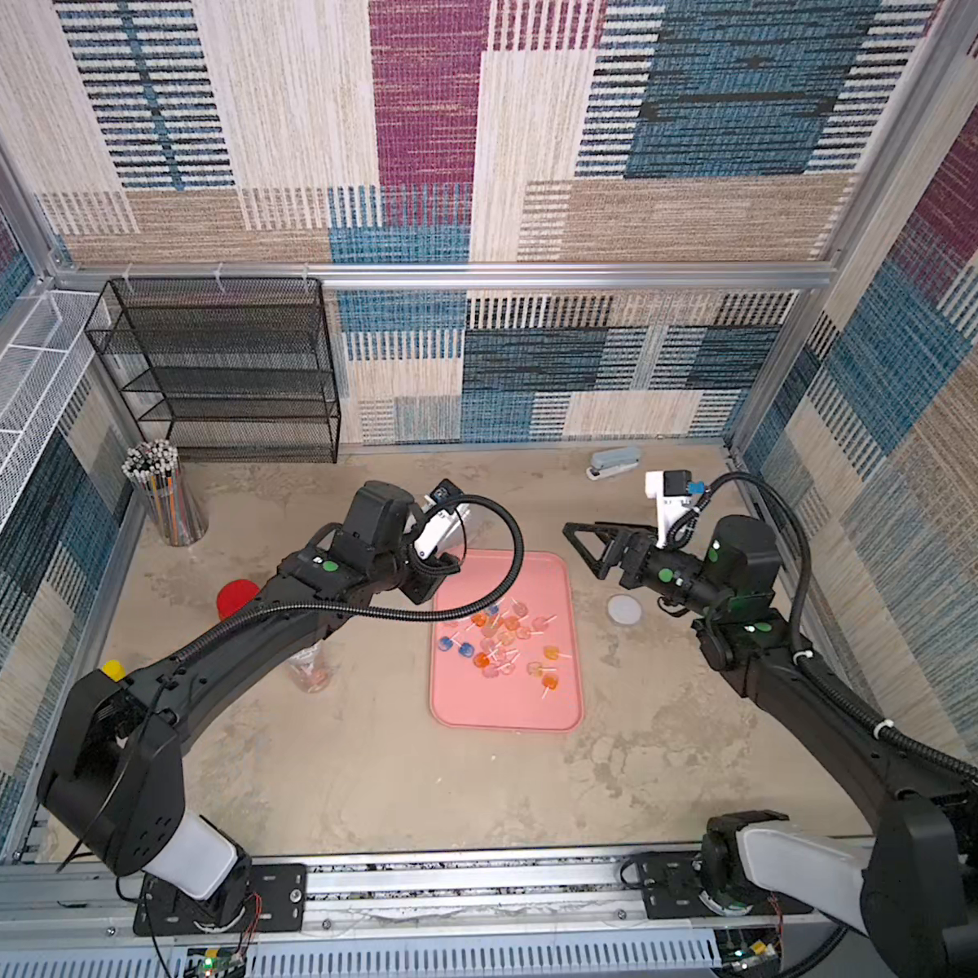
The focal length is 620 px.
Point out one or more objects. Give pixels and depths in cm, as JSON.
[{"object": "white jar lid", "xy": [621, 608], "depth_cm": 100.5}, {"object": "black wire shelf rack", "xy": [220, 369], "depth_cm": 112.5}, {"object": "white wire mesh basket", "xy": [46, 350], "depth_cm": 89.4}, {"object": "cup of coloured pencils", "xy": [156, 464], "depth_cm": 95.9}]
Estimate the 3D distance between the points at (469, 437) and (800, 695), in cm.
81.5
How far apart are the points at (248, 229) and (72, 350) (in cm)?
30.5
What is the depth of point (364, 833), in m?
0.796
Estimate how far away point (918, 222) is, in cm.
81.5
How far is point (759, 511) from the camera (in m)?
1.183
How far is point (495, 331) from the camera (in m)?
1.080
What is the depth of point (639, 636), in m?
0.972
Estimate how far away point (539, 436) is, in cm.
126.8
